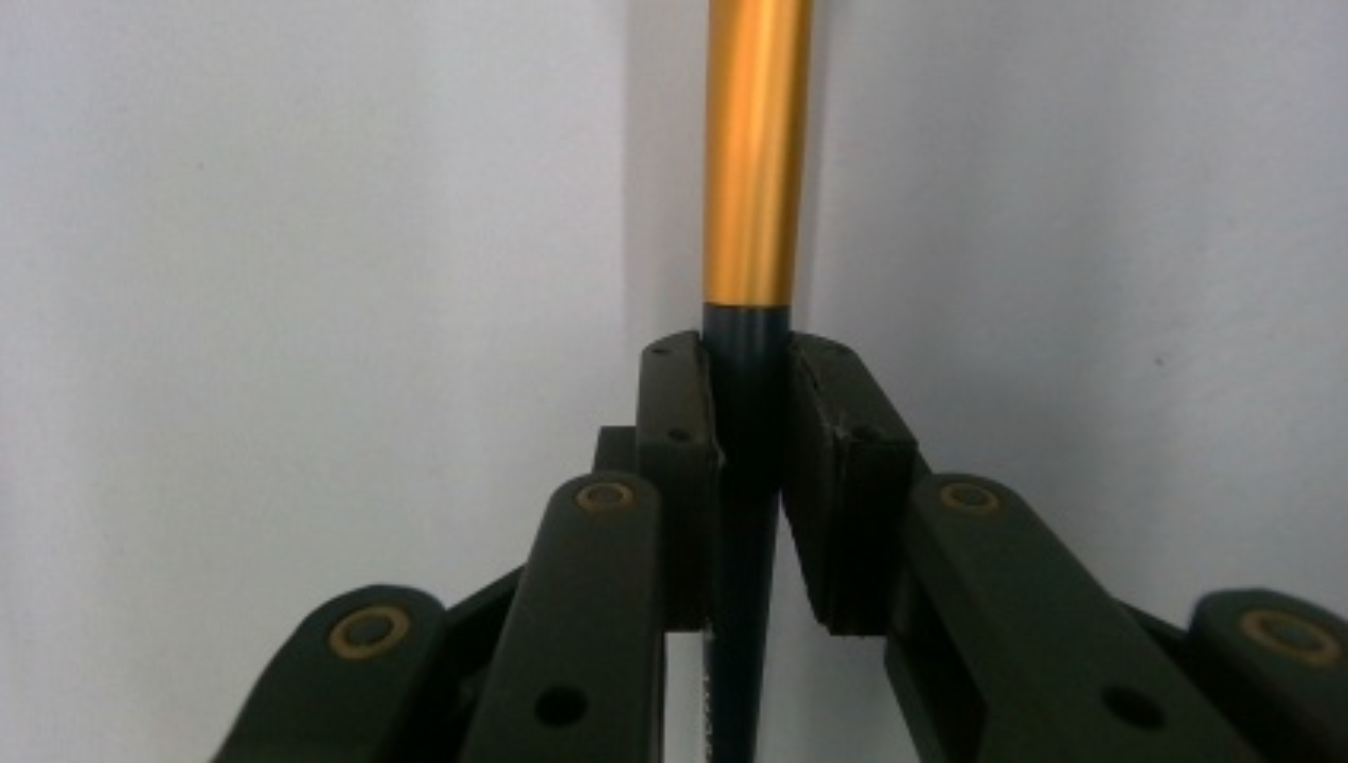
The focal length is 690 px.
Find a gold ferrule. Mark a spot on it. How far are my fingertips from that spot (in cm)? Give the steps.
Where the fingertips would meet: at (736, 421), depth ≈ 11.2 cm
Gold ferrule: at (732, 274), depth ≈ 9.1 cm
Ahead = object depth - fingertip depth = 9.1 - 11.2 = -2.1 cm
Right of the fingertips ≈ -0.2 cm
Down from the fingertips ≈ -2.1 cm
Straight-line distance = √(ahead² + right² + down²) = √((-2.1)² + (-0.2)² + (-2.1)²) = 3.0 cm
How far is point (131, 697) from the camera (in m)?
0.143
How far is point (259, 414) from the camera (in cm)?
12.7
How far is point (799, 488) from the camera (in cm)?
9.0
